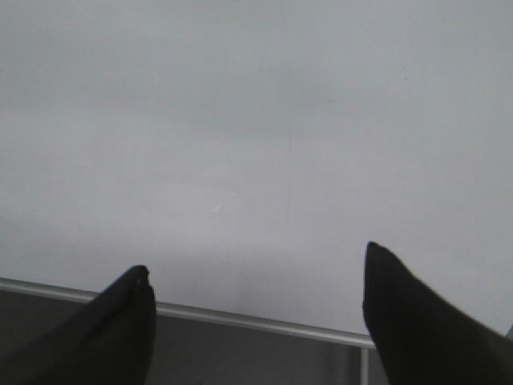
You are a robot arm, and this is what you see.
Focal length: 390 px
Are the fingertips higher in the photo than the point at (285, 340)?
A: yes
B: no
A
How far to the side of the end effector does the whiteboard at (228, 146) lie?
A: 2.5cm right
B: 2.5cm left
B
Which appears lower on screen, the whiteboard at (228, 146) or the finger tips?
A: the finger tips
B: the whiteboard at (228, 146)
A
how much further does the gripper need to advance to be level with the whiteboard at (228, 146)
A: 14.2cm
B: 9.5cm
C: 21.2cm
C
